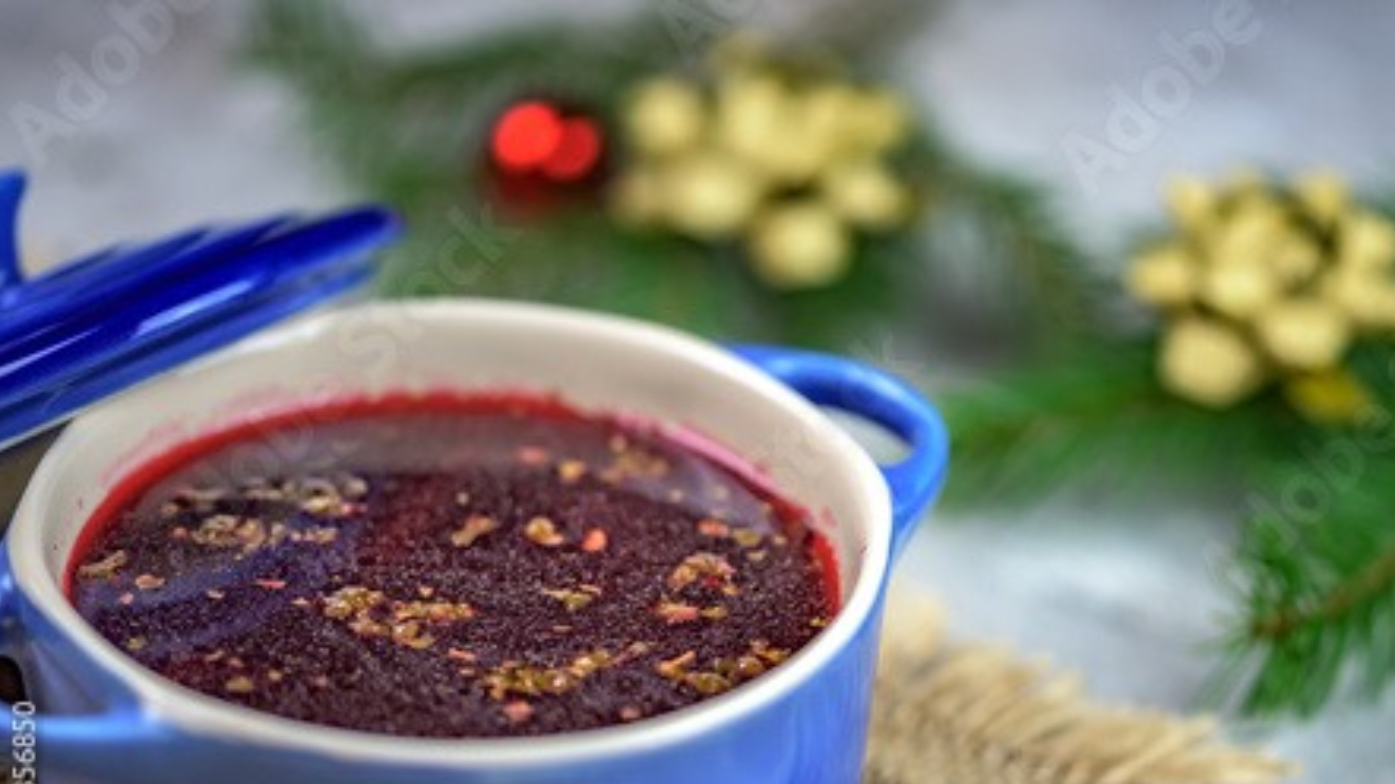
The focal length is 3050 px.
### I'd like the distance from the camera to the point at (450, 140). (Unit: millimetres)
approx. 538 mm

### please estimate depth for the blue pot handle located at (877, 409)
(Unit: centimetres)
approx. 39.5 cm

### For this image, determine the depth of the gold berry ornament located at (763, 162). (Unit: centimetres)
approx. 49.9 cm

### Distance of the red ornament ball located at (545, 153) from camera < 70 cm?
yep

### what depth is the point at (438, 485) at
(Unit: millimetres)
approx. 387 mm

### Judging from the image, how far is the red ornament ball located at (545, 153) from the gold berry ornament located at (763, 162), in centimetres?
approx. 3.8 cm

